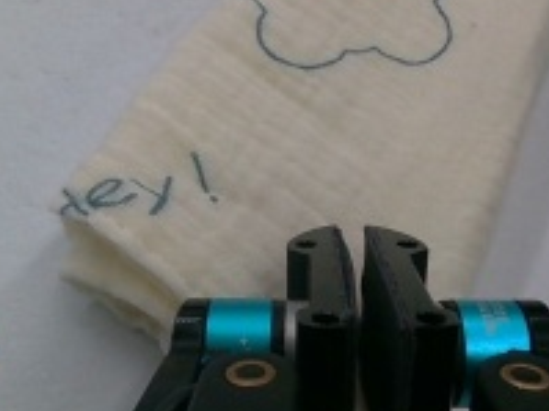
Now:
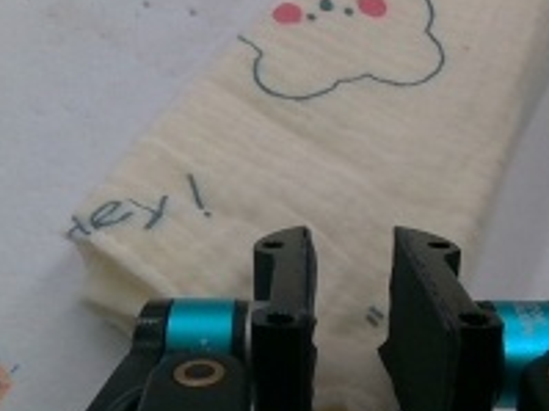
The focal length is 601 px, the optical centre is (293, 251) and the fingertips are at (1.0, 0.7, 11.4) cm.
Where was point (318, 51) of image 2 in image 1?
[325, 13]
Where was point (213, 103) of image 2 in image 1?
[215, 66]
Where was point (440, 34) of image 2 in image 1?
[447, 7]
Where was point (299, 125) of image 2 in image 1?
[305, 99]
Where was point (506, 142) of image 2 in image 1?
[518, 118]
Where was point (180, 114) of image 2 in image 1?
[180, 78]
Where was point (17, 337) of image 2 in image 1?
out of view
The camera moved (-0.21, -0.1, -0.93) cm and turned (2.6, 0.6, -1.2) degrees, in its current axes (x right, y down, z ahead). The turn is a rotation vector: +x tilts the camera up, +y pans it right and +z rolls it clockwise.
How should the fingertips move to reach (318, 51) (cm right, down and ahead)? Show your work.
Same point in image 1: (325, 13)
Lens distortion: small
Without the rotation = (325, 13) rotated by (-2.6, -0.6, 1.2) degrees = (323, 45)
Disparity in y = 45 − 51 = -6 px, too small to triangulate
Estimated depth ≈ 15.0 cm
Right of the camera = (x − centre x) × depth ÷ focal length = (318 − 293) × 15.0 ÷ 601 = 0.6 cm
Down from the camera = (y − centre y) × depth ÷ focal length = (51 − 251) × 15.0 ÷ 601 = -5.0 cm
From the fingertips = (right, down, depth) − fingertips = (0.6, -5.0, 15.0) − (1.0, 0.7, 11.4) = (-0.4, -5.7, 3.6) cm
Would the fingertips close on that exact spot? no
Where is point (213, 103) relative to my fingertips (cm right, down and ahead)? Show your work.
Same point in image 1: (215, 66)
Lens distortion: small
Without the rotation = (215, 66) rotated by (-2.6, -0.6, 1.2) degrees = (213, 94)
Disparity in y = 94 − 103 = -9 px, too small to triangulate
Estimated depth ≈ 13.6 cm
Right of the camera = (x − centre x) × depth ÷ focal length = (213 − 293) × 13.6 ÷ 601 = -1.8 cm
Down from the camera = (y − centre y) × depth ÷ focal length = (103 − 251) × 13.6 ÷ 601 = -3.3 cm
From the fingertips = (right, down, depth) − fingertips = (-1.8, -3.3, 13.6) − (1.0, 0.7, 11.4) = (-2.8, -4.0, 2.2) cm
Would the fingertips close on that exact spot? no
